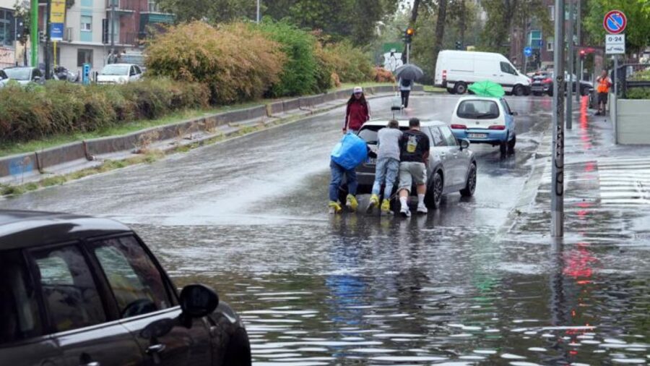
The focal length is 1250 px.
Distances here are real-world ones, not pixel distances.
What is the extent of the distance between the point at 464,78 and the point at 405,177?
149ft

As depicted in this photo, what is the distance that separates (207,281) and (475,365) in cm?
500

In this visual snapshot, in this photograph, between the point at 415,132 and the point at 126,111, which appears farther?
the point at 126,111

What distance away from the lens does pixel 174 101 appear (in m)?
34.5

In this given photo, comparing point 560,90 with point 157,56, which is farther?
point 157,56

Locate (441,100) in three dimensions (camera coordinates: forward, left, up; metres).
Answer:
(50.59, -4.70, 3.34)

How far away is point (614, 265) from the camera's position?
14.7m

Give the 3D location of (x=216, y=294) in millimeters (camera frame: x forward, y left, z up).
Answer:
(5887, 510, -524)

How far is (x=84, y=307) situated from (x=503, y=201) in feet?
60.8

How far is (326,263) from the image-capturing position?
15031 mm

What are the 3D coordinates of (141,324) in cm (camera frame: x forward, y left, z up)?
(548, 80, -62)

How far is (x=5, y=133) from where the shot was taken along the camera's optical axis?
24.6 metres

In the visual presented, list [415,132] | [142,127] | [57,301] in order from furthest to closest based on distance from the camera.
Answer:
[142,127] > [415,132] > [57,301]

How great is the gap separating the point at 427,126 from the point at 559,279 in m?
9.47

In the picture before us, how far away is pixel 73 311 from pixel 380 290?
798cm

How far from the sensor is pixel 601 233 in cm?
1773

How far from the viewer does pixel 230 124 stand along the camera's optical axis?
3544 cm

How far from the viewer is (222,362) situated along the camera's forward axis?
20.3 feet

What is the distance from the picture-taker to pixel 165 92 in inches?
1310

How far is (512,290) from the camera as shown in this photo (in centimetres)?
1280

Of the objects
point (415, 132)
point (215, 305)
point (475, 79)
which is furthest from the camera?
point (475, 79)

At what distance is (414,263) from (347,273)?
117cm

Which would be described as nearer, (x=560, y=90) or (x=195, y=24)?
(x=560, y=90)
